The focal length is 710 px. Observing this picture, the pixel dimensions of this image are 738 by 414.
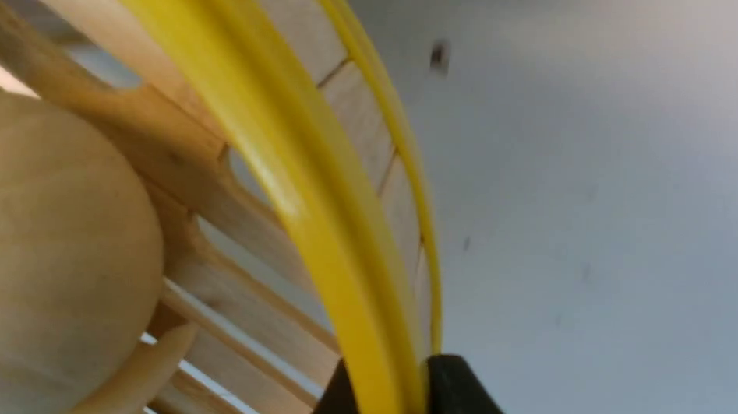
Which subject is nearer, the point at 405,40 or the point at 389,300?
the point at 389,300

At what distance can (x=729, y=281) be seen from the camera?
281mm

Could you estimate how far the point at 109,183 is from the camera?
11.1 centimetres

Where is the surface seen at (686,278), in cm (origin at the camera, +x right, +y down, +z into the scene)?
(12.7, 2.9, 28.2)

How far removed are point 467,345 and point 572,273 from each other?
0.052m

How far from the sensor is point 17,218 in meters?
0.105

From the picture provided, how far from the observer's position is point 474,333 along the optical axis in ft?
0.948

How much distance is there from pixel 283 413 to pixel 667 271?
20.4cm

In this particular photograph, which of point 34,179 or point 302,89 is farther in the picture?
point 34,179

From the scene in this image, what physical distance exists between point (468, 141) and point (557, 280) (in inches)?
2.65

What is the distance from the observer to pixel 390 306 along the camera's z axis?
0.076m

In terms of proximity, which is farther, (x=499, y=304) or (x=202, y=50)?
(x=499, y=304)

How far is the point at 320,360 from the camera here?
0.126 metres

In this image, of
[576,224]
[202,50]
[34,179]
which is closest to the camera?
[202,50]

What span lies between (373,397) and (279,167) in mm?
33

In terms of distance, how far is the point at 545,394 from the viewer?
287 mm

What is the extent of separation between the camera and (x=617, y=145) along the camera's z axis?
0.284m

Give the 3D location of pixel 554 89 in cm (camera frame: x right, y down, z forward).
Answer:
(7.5, -4.7, 28.6)

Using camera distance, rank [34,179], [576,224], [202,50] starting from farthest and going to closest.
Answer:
1. [576,224]
2. [34,179]
3. [202,50]

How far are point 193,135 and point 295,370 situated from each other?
48 mm

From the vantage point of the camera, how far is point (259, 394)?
0.429 feet

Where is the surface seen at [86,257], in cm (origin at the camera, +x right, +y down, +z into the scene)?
(-4.3, 0.8, 10.8)

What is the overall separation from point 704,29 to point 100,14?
0.251 m
